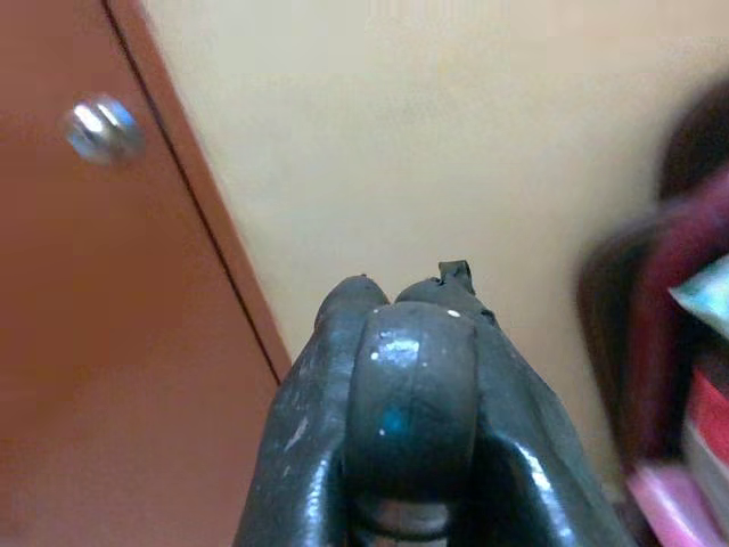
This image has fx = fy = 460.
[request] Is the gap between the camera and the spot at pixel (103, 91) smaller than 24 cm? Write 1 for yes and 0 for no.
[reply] 0
